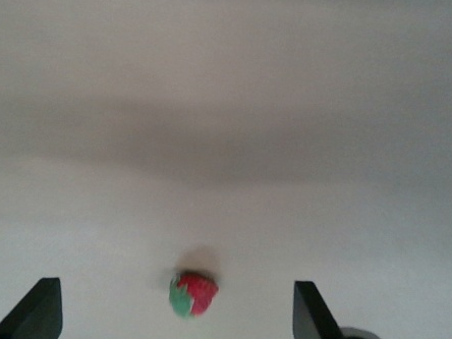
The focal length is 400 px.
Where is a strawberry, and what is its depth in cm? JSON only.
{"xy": [193, 294], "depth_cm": 28.0}
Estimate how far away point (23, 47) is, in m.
0.194
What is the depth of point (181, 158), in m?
0.233
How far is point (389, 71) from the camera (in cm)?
19.8
